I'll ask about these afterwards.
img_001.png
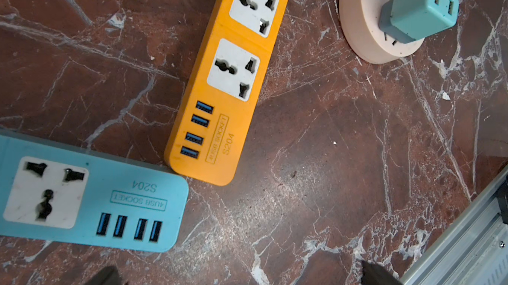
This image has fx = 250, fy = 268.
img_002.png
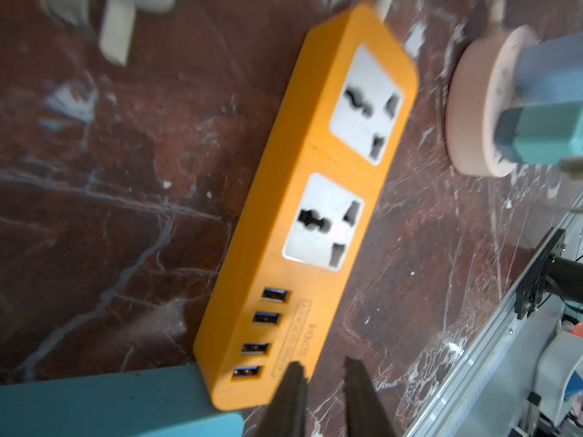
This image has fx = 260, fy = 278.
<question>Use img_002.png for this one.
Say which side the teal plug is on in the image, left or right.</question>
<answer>right</answer>
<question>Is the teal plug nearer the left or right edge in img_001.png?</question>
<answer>right</answer>
